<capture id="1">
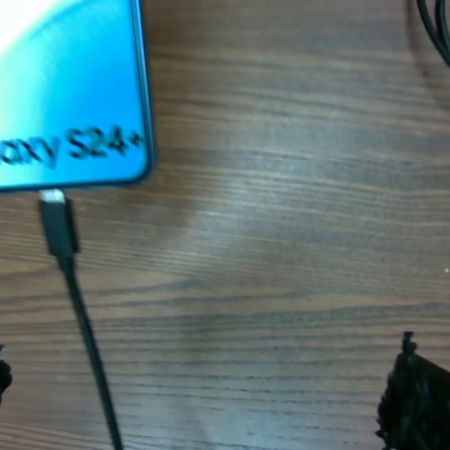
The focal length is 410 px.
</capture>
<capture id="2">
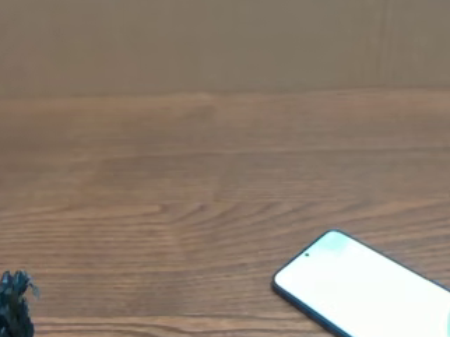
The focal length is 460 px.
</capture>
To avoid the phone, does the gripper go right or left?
left
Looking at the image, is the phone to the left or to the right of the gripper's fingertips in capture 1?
left
